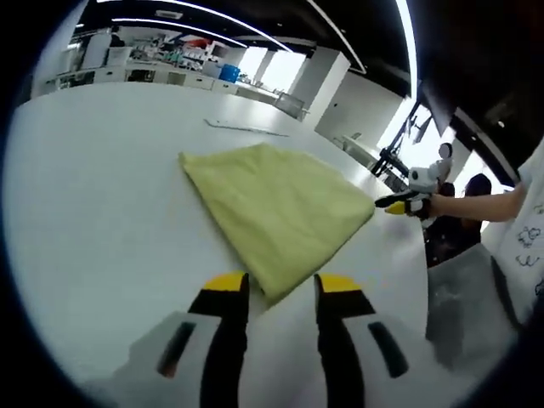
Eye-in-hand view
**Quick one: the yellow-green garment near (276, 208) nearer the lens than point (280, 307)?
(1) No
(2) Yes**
1

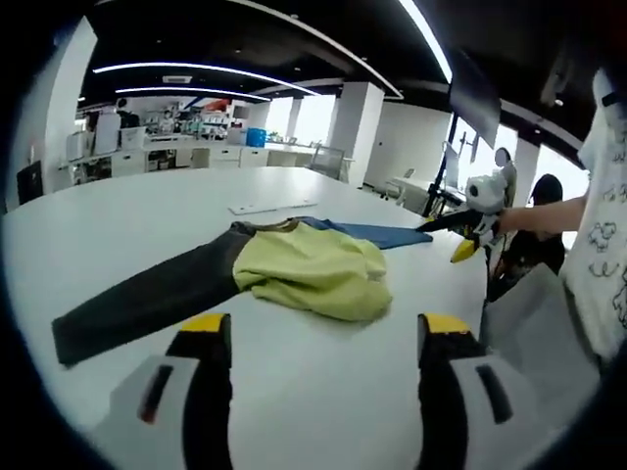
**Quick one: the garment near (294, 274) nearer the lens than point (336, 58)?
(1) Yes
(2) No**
1

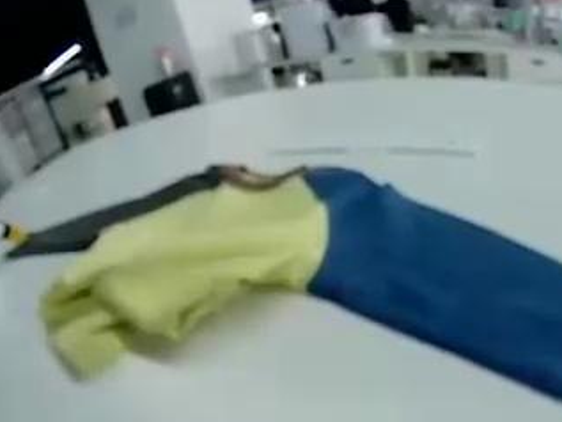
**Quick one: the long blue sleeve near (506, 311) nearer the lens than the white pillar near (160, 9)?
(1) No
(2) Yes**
2

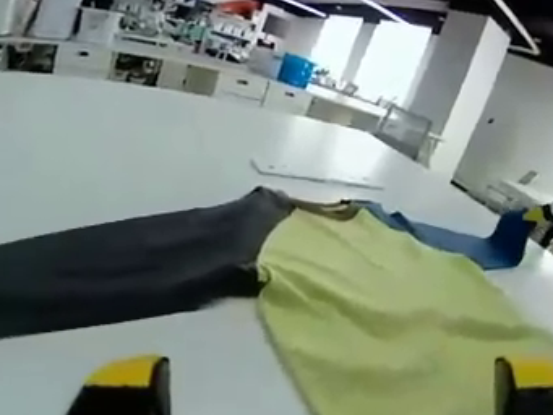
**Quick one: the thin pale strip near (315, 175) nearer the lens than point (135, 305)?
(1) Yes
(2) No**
2

